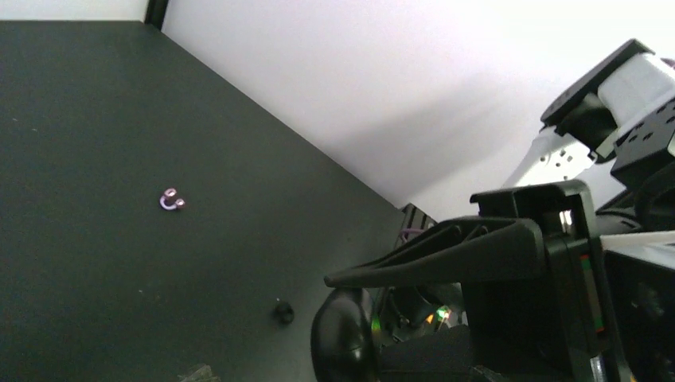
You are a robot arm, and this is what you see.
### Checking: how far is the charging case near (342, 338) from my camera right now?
The depth is 13.1 cm.

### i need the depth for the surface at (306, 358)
That's 39.9 cm.

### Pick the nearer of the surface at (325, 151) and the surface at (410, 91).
The surface at (410, 91) is closest.

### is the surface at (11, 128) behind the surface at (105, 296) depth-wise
yep

